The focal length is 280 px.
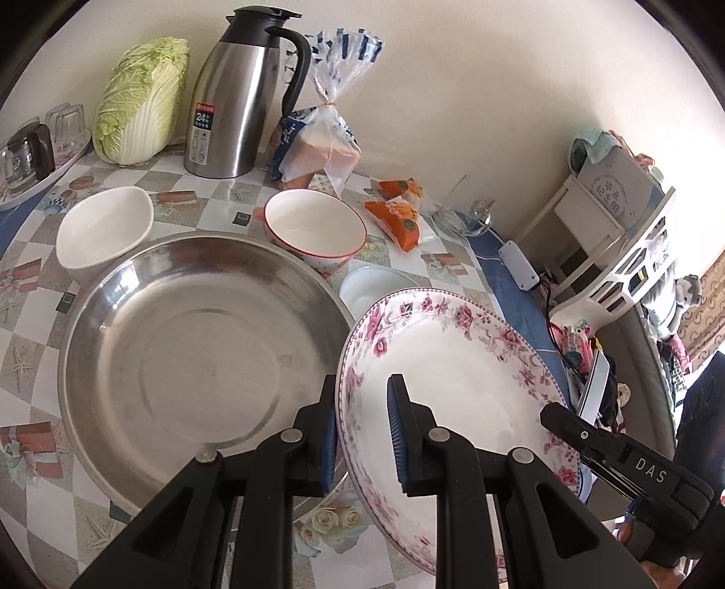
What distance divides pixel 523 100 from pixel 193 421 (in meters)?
0.743

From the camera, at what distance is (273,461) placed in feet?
0.216

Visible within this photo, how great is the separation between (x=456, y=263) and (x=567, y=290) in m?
0.363

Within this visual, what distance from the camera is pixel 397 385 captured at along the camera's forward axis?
0.114 metres

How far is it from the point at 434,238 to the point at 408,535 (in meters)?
0.430

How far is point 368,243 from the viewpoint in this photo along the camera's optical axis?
1.304 feet

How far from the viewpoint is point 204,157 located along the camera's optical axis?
315mm

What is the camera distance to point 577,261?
75.5 cm

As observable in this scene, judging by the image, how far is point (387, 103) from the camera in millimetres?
414

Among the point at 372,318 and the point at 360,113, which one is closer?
the point at 372,318

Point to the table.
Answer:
[26, 317]

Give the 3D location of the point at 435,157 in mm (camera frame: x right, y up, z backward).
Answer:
(160, 331, -520)

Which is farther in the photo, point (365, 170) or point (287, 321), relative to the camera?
point (365, 170)

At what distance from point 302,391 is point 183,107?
18.51 inches

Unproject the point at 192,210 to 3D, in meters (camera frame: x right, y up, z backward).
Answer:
(-0.217, 0.130, -0.292)

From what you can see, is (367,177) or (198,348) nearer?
(198,348)

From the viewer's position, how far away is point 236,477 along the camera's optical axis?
64 mm

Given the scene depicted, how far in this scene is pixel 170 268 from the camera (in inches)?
7.70
